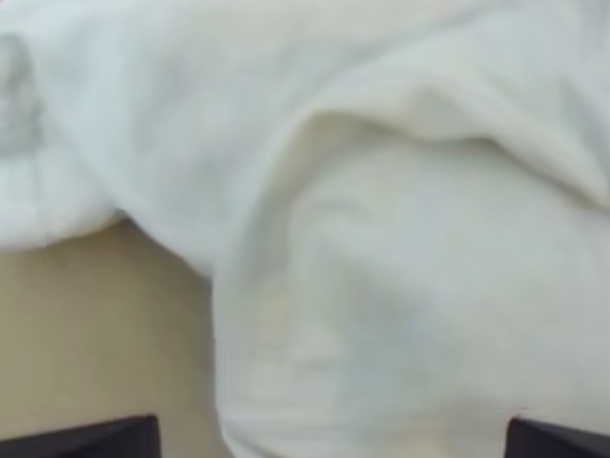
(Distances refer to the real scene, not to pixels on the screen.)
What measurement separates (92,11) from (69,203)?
4.8 centimetres

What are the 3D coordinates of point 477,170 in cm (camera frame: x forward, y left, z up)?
(15.7, -3.8, 1.3)

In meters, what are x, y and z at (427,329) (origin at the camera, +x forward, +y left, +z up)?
(0.151, -0.026, -0.021)

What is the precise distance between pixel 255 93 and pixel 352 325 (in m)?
0.06

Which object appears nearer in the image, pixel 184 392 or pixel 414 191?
pixel 414 191

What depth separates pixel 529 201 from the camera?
0.510ft

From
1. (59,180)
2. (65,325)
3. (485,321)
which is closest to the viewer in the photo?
(485,321)

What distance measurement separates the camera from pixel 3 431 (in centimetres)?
19.0

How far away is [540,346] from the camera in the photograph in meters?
0.15

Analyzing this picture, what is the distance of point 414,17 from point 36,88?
0.308 feet

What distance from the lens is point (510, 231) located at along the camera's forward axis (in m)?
0.15

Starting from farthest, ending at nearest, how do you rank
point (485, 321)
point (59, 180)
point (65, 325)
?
point (65, 325)
point (59, 180)
point (485, 321)

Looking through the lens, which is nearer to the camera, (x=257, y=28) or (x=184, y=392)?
(x=257, y=28)

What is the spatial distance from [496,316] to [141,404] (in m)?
0.10

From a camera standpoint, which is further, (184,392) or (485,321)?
(184,392)

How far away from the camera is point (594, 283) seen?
151mm

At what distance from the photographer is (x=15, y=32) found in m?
0.17

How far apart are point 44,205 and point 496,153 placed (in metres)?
0.11

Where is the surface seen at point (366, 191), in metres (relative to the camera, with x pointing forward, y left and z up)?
(0.156, -0.013, 0.008)

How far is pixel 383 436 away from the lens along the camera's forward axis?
0.16 m

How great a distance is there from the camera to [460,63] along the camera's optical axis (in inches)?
6.24

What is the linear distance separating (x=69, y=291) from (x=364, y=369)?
0.300 ft

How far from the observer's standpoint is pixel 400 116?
15.5 cm
